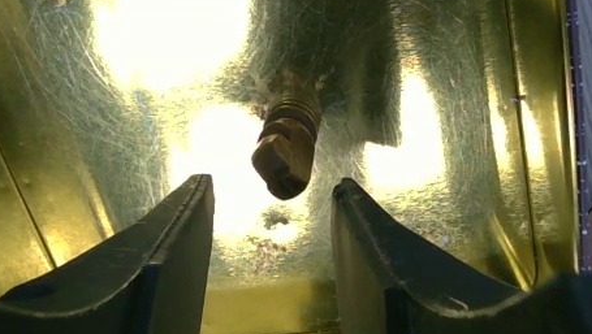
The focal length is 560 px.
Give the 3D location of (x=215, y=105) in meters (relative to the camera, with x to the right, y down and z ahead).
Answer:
(-0.025, -0.019, 0.176)

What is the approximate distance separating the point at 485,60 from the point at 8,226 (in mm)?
162

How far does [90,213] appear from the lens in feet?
0.649

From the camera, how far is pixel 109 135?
0.183 m

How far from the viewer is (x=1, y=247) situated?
7.18 inches

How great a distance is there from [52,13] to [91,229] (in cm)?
7.7

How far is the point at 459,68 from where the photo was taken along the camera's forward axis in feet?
0.540

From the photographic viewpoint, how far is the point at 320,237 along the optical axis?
0.195 m

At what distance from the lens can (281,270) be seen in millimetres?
203

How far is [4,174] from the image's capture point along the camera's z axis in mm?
189

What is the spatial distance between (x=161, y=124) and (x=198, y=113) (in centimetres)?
1.3

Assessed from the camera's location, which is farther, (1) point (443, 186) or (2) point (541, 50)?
(1) point (443, 186)

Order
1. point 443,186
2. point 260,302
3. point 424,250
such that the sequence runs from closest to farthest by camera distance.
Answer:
point 424,250, point 443,186, point 260,302

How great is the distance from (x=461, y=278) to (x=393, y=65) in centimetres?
9.8

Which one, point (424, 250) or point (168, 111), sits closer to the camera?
point (424, 250)

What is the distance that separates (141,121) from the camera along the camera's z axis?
7.10 inches

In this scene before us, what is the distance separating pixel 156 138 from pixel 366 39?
0.244 feet

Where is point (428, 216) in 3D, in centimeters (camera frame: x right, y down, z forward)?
(4.3, 1.6, 18.8)

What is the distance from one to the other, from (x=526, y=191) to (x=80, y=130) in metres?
0.145

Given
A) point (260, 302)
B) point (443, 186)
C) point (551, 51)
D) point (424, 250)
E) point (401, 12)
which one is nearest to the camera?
point (424, 250)

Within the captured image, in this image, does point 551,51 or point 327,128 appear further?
point 327,128

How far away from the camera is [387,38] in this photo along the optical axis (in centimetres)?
16.2

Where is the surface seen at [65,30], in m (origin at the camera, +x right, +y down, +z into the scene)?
(-0.071, -0.042, 0.168)
